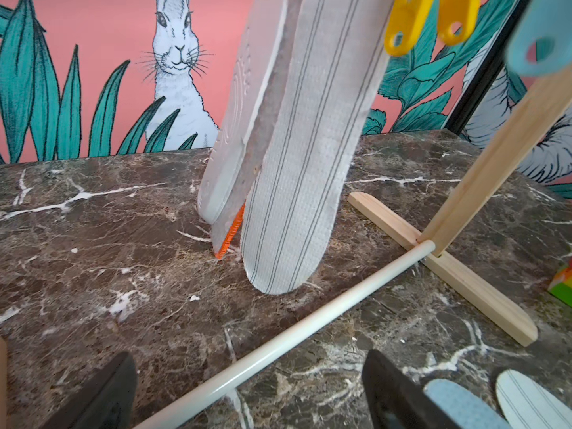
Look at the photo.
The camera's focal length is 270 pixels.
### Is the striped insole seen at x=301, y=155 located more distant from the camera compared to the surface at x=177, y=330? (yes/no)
No

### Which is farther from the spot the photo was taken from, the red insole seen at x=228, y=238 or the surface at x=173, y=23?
The surface at x=173, y=23

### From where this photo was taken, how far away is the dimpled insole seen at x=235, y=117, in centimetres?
21 cm

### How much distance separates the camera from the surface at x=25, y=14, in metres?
0.26 m

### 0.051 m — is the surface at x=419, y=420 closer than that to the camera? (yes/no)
No

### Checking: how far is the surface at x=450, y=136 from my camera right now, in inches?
26 in

